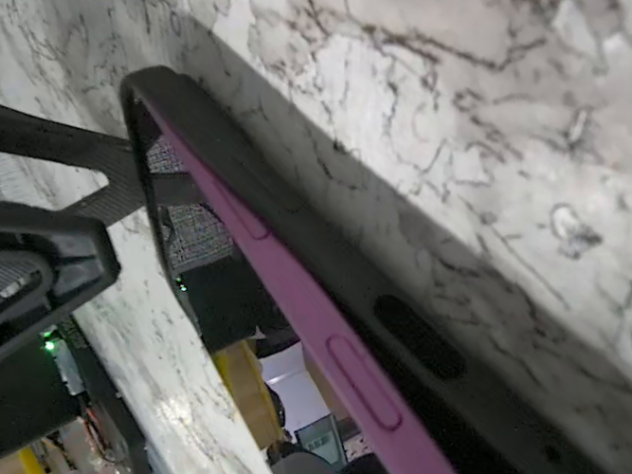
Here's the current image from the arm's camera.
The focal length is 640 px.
Q: Tell me: the point at (613, 431) or the point at (189, 109), which is nearer the camera?
A: The point at (613, 431)
Q: From where this photo was taken, how far away is the point at (577, 173)? A rough figure will do.
A: 7 cm
Q: Checking: how far is the point at (315, 449) from my camera right now? A rough figure will do.
A: 13 cm
Q: Is the point at (303, 446) nearer the camera than the point at (355, 392), or is it the reverse?
A: The point at (355, 392)
Q: How much distance lies between the point at (303, 446) and the point at (355, 392), point to point? A rough figure will do.
A: 5 cm
